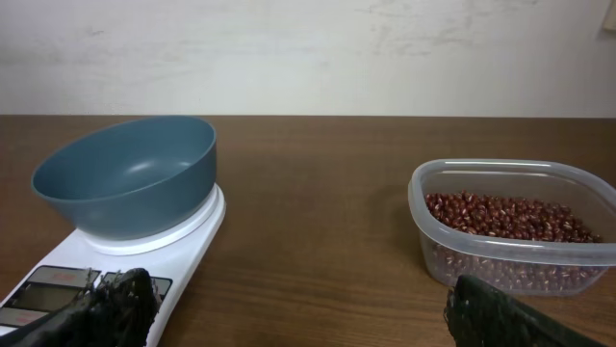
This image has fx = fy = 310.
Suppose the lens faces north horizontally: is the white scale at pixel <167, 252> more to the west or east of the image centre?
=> West.
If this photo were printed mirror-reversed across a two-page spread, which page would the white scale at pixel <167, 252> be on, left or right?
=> Right.
